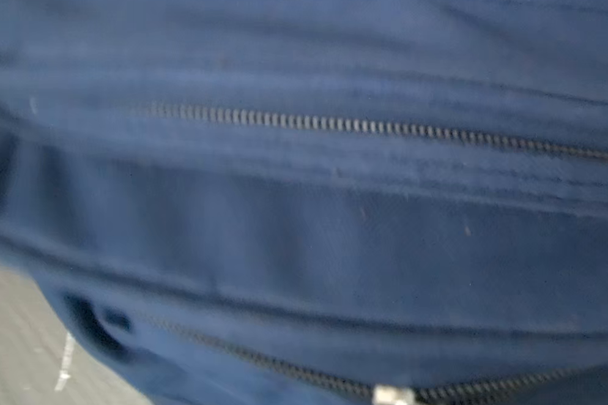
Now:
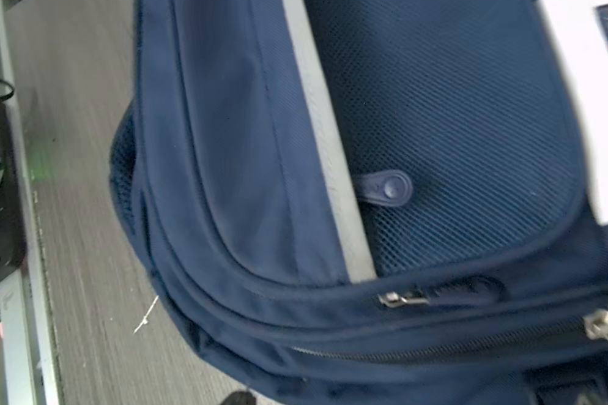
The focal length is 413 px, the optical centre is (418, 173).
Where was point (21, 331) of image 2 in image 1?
out of view
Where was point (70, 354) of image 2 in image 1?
out of view
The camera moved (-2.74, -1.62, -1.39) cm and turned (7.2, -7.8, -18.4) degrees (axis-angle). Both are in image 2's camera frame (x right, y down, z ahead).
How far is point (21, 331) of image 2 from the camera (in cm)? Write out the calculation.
Match in image 1: out of view, so can't triangulate
Depth by eye ≈ 32.6 cm
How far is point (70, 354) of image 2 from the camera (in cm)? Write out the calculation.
Match in image 1: out of view, so can't triangulate
Depth by eye ≈ 30.8 cm
